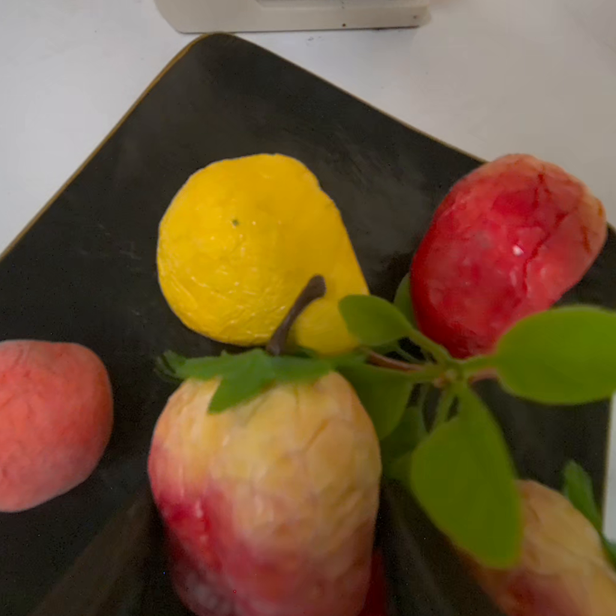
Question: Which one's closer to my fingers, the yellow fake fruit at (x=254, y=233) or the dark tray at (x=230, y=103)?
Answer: The yellow fake fruit

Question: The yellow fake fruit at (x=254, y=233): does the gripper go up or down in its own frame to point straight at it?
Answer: Up

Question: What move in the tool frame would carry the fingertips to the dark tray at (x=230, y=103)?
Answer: Left 1.4 cm, up 7.0 cm, forward 12.0 cm

